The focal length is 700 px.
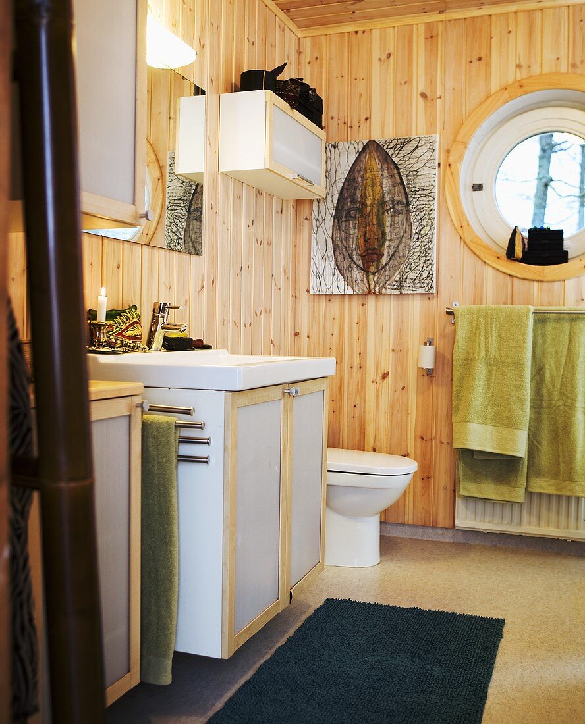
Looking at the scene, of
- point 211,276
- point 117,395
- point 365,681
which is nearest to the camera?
point 117,395

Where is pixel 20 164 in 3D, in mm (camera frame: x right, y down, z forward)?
(-482, -350, 1233)

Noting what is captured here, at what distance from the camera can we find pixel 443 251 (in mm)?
3266

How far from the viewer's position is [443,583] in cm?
271

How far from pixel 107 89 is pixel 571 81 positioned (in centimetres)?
228

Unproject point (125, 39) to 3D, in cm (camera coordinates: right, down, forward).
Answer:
(-38, -74, 161)

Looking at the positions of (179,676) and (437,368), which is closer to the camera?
(179,676)

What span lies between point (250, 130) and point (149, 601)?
1.75 m

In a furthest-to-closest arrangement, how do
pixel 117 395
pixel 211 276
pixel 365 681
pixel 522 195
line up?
1. pixel 522 195
2. pixel 211 276
3. pixel 365 681
4. pixel 117 395

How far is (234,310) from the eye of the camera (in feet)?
9.55

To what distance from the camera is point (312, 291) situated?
3484 mm

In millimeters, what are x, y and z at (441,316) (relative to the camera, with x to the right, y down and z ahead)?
(704, -213, 3287)

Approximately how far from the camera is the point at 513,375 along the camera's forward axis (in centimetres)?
298

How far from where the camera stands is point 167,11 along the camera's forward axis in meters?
2.32

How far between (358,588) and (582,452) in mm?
1123

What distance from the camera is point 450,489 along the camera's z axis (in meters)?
3.28

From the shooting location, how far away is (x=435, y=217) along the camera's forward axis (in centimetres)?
326

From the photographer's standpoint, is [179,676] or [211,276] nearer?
[179,676]

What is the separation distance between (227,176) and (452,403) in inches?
54.9

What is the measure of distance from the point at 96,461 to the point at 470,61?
2672 millimetres

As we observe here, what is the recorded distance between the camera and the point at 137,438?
1559 millimetres

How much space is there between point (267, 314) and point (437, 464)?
107 cm

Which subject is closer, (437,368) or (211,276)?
(211,276)
